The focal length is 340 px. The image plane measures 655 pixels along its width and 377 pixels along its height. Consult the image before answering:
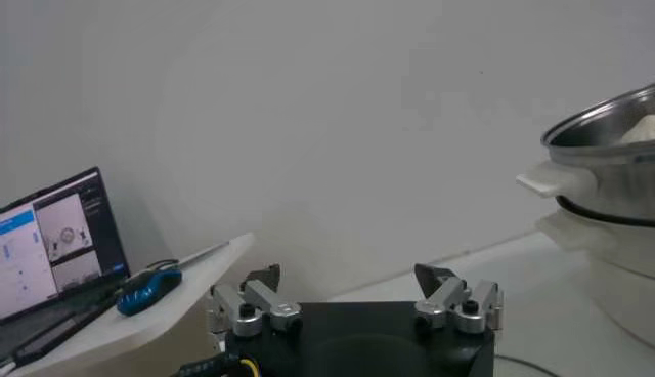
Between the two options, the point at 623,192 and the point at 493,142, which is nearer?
the point at 623,192

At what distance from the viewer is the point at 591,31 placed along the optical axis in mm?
574

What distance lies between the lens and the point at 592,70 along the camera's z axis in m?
0.586

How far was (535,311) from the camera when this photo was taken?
446mm

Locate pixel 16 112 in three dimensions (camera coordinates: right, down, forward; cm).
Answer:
(-73.1, -18.5, 77.6)

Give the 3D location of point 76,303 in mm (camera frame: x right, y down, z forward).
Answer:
(-458, 201, 599)

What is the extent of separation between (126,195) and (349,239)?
1.737ft

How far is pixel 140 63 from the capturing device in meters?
0.708

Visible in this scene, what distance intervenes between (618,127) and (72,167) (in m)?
1.046

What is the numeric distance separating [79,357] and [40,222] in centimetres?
50.5

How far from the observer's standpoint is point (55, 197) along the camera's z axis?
27.50 inches

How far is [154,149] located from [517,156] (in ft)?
2.480

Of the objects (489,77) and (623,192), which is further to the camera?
(489,77)

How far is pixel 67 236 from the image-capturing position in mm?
691

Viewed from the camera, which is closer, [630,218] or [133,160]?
[630,218]

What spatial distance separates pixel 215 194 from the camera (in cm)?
74.4

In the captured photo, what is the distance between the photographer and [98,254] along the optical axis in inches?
26.68

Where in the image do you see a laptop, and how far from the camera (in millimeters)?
[56,256], 692 millimeters
